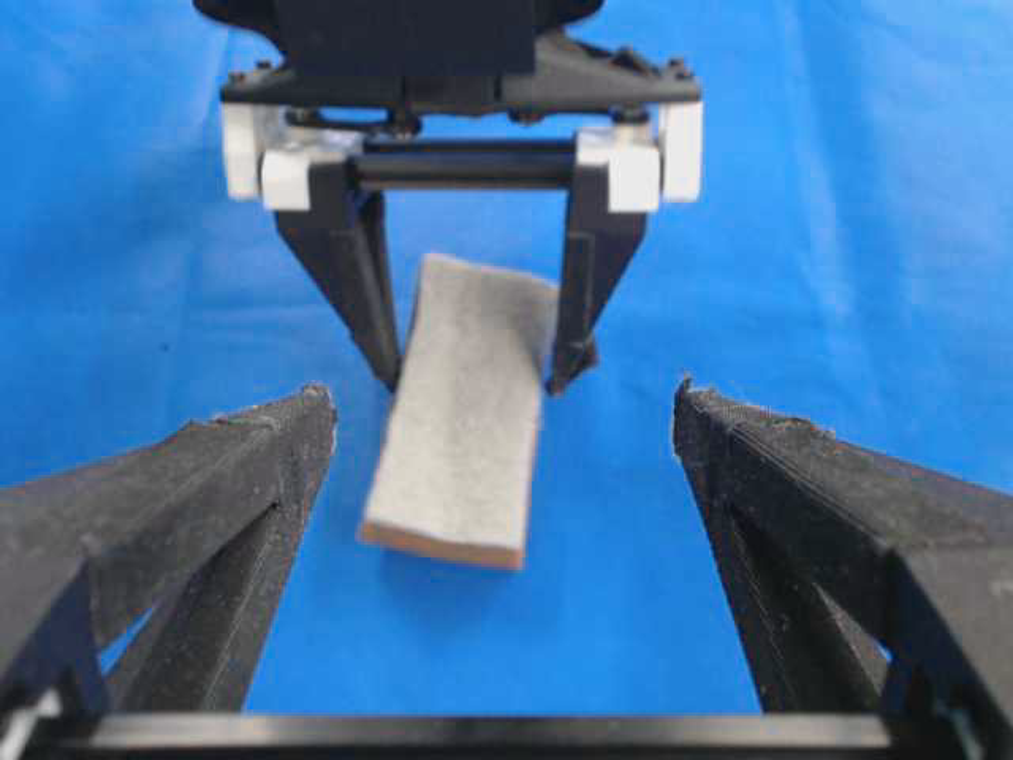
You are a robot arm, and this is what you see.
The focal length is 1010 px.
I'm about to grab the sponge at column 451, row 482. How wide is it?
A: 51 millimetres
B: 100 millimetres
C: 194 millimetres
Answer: A
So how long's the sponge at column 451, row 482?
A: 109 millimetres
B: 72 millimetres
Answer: A
